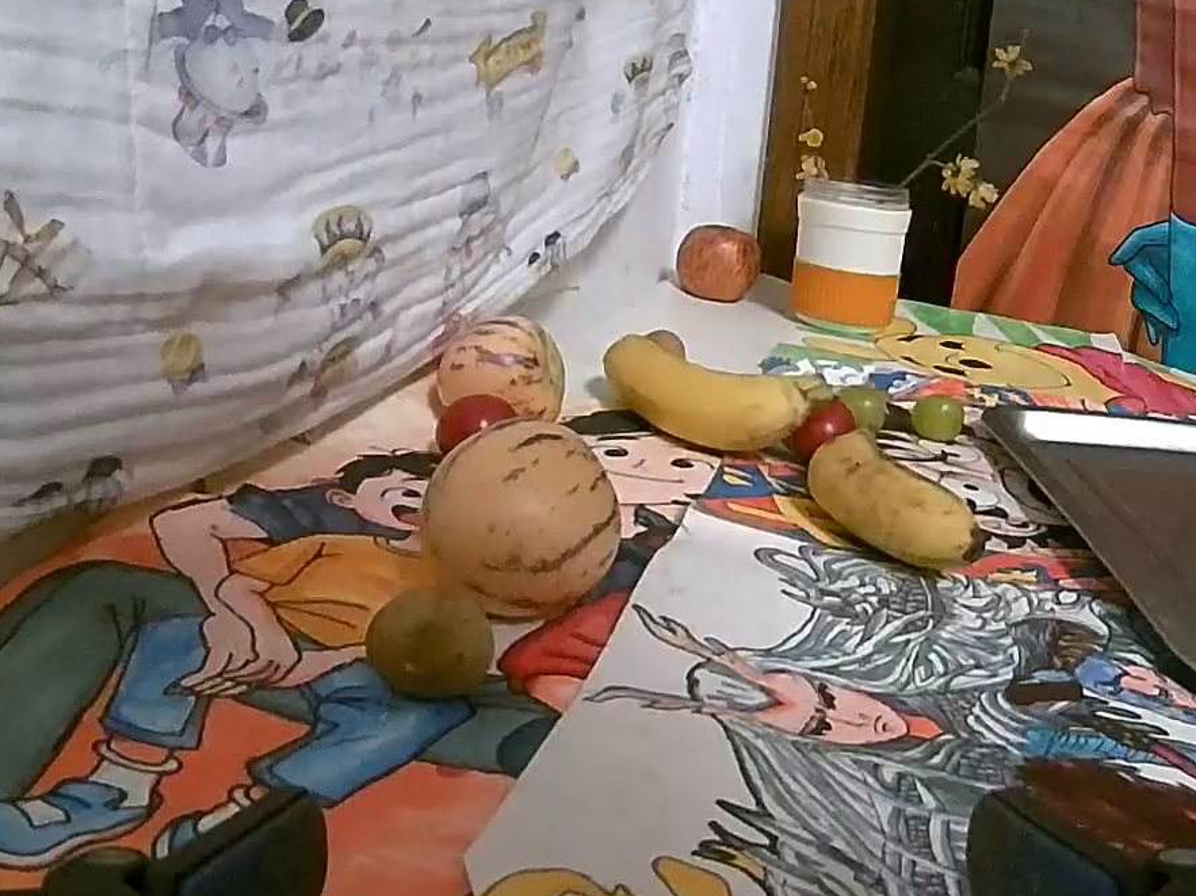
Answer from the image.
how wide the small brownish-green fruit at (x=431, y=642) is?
0.028 m

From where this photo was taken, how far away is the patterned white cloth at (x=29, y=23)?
Approximately 0.168 m.

